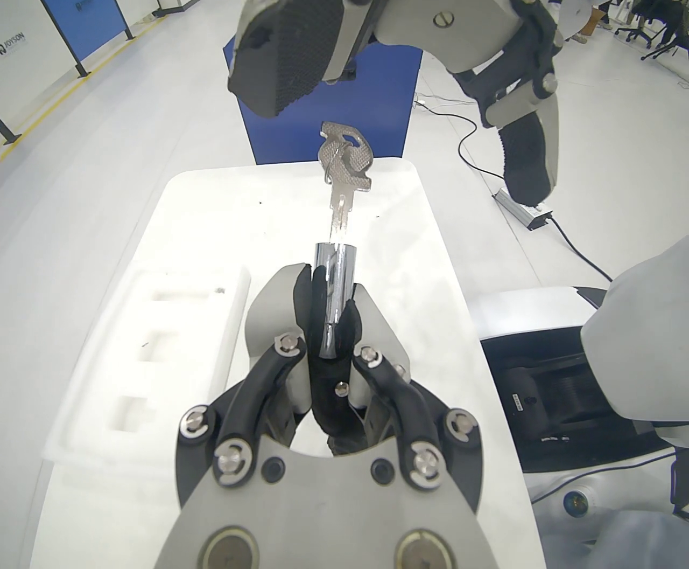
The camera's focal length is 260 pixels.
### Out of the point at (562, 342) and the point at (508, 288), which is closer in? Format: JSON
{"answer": "point at (562, 342)"}

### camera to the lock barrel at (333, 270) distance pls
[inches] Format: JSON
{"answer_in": 4.4}

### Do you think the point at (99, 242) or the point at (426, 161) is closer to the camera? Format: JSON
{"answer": "point at (99, 242)"}

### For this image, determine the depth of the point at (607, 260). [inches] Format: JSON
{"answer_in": 46.8}

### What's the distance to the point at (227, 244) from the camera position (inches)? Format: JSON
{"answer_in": 19.6}

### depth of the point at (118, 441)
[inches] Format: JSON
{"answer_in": 11.7}

